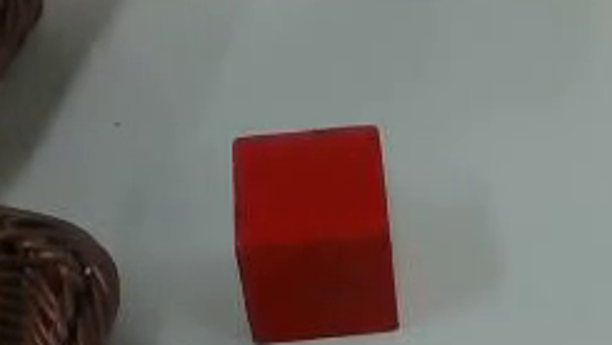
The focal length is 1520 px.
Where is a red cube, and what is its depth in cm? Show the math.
Location: (308, 188)
Edges: (303, 133), (322, 335)
Apparent span = √((322 − 303)² + (335 − 133)²) = 203 px
Actual span ≈ 6.5 cm
Distance from the camera = focal length × actual span ÷ apparent span = 1520 × 6.5 ÷ 203 = 48.7 cm
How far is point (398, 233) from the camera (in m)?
0.527
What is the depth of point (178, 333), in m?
0.503
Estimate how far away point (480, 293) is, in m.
0.507
